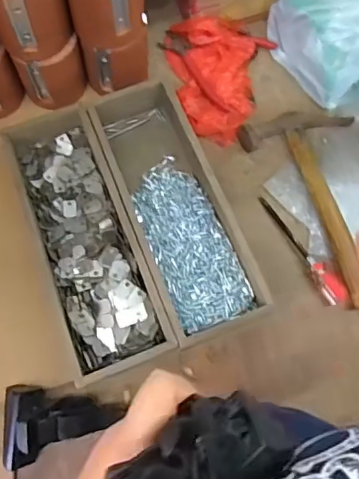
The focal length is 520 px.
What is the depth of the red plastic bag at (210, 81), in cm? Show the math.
Edges: (213, 17), (213, 142)
Real span ~ 16.0 cm
Span in pixels = 142 - 17 = 125 px
Depth = focal length * real span / span in pixels = 520 * 16.0 / 125 = 66.6 cm
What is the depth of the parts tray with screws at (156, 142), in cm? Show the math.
Edges: (134, 88), (228, 325)
Real span ~ 28.3 cm
Span in pixels = sqrt((228 - 134)**2 + (325 - 88)**2) = 255 px
Depth = focal length * real span / span in pixels = 520 * 28.3 / 255 = 57.7 cm
